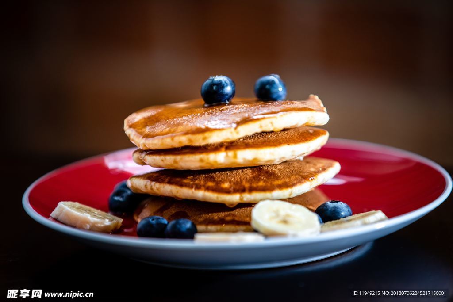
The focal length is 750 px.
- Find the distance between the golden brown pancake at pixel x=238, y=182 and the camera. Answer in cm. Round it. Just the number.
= 34
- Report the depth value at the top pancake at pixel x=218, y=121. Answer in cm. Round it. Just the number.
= 34
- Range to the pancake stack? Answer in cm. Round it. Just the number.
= 34
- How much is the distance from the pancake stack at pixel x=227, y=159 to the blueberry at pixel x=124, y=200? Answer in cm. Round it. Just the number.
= 8
